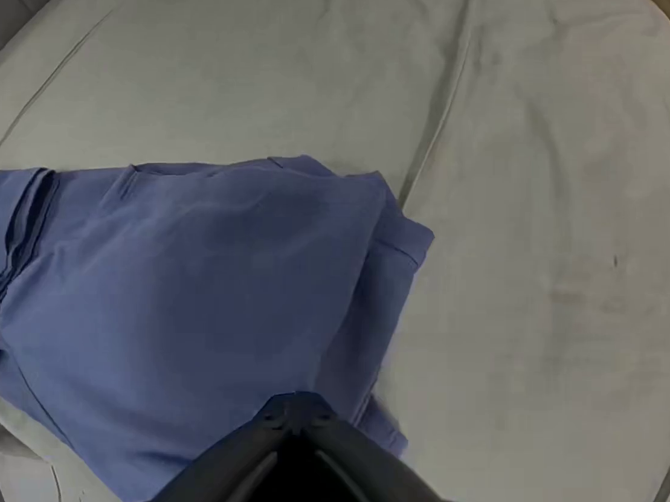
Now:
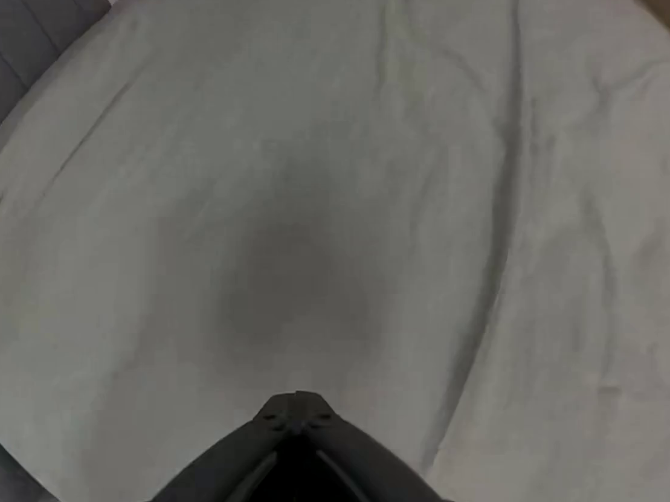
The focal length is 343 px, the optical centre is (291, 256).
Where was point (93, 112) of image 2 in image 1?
[57, 60]
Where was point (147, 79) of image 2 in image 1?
[109, 26]
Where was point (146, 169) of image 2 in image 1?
[98, 100]
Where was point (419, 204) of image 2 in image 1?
[350, 107]
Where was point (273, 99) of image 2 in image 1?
[221, 31]
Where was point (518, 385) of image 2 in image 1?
[455, 278]
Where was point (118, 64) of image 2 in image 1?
[84, 18]
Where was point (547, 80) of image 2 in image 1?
[498, 11]
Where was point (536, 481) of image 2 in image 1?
[483, 389]
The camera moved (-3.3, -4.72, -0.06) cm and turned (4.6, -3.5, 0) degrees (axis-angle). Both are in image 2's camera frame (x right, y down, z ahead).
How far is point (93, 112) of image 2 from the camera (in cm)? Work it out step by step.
Match in image 1: (57, 60)
Lens distortion: too large to triangulate
Estimated depth ≈ 41.5 cm
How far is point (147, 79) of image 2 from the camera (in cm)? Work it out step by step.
Match in image 1: (109, 26)
Lens distortion: too large to triangulate
Estimated depth ≈ 41.0 cm
